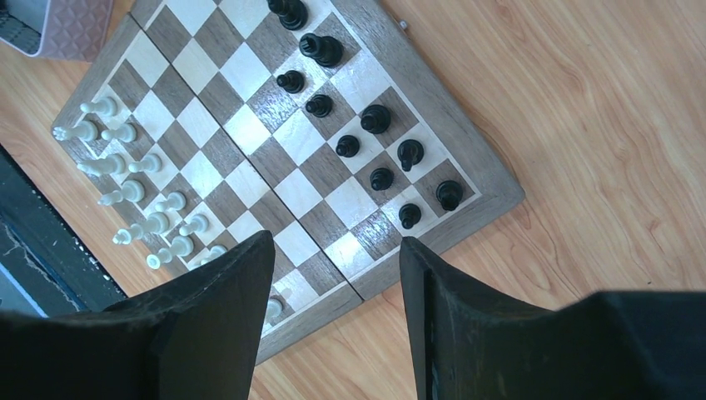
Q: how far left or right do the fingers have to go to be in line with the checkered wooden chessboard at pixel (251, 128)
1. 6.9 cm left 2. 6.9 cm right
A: 1
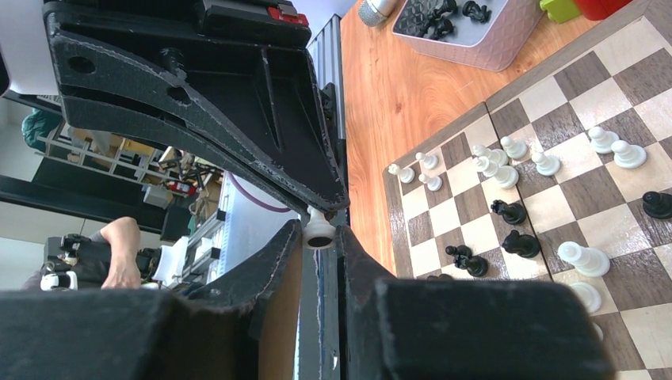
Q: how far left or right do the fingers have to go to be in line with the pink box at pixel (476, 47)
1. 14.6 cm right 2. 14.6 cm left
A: 1
